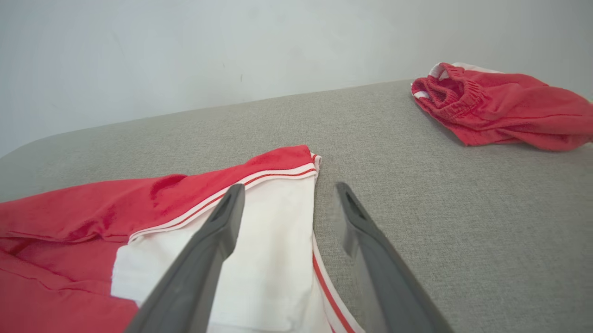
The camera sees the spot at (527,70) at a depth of 50 cm.
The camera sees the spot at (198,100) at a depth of 59 cm.
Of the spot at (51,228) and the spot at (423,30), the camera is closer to the spot at (51,228).
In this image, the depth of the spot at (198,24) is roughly 49 cm.
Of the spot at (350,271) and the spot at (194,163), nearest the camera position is the spot at (350,271).
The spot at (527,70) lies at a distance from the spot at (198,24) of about 75 cm.
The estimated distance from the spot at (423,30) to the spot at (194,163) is 53 cm.
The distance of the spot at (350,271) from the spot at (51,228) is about 27 cm.
